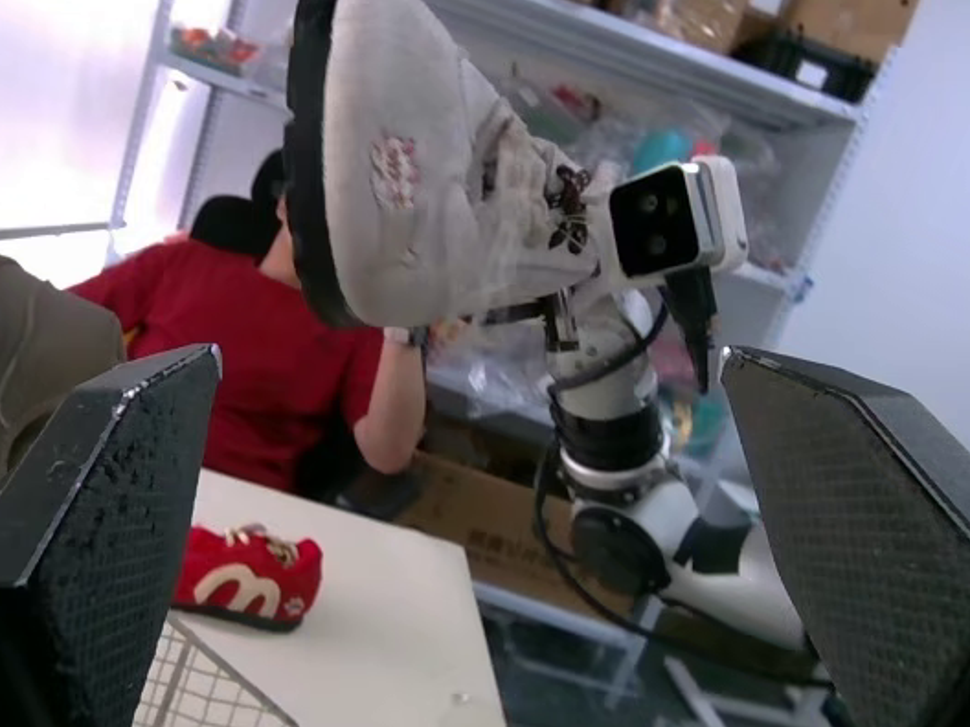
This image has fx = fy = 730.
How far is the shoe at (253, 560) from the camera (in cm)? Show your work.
Physical size ~ 7.2 cm
Endpoints: (239, 621), (261, 527)
Apparent size = sqrt((261 - 239)**2 + (621 - 527)**2) = 97 px
Depth = focal length * physical size / apparent size = 730 * 7.2 / 97 = 54.2 cm
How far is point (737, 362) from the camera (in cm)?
9.9
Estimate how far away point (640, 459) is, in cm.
42.8
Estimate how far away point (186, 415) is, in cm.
8.8
